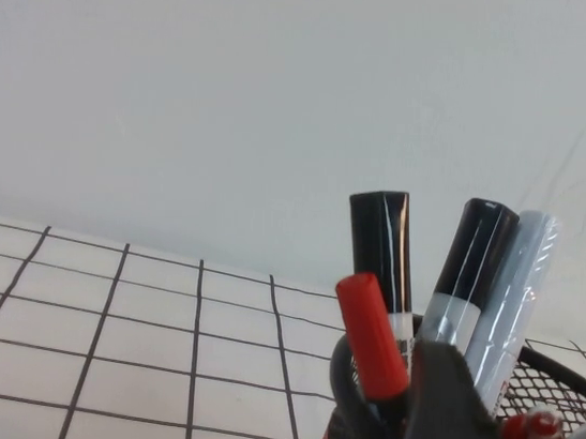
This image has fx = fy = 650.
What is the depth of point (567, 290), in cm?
49.2
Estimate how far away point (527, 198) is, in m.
0.459
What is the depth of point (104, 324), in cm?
34.3
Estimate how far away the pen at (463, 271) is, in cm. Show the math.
True size ≈ 1.4 cm
Endpoints: (445, 265), (491, 282)
Size in the image = sqrt((491 - 445)^2 + (282 - 265)^2) = 49 px
Distance from the camera = focal length * true size / size in the image = 650 * 1.4 / 49 = 18.6 cm
